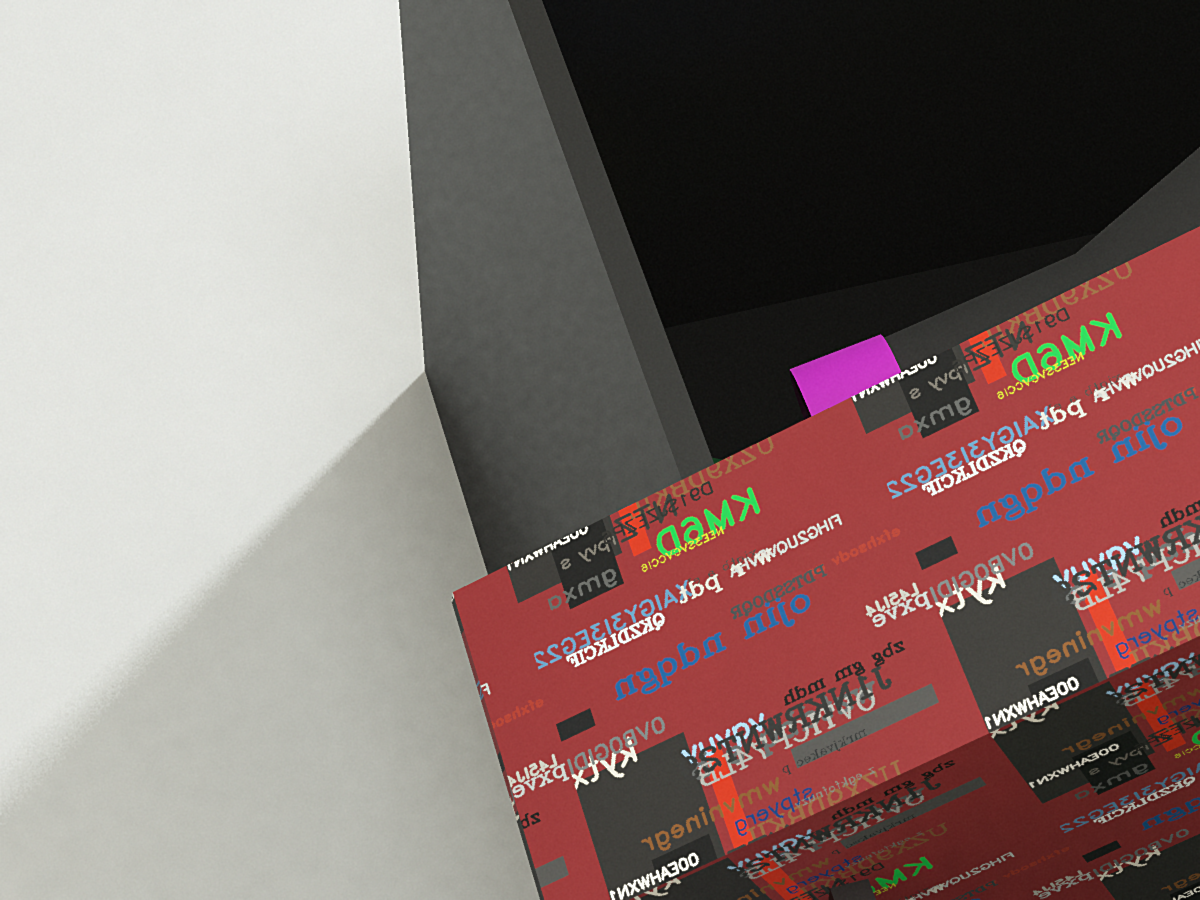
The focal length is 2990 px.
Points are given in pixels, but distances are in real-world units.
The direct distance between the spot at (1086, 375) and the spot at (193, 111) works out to 418mm.
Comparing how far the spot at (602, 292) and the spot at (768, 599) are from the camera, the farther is the spot at (602, 292).
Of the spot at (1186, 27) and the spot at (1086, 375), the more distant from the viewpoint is the spot at (1186, 27).
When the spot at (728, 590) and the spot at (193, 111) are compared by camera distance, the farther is the spot at (193, 111).
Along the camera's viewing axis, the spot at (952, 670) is 372mm out.
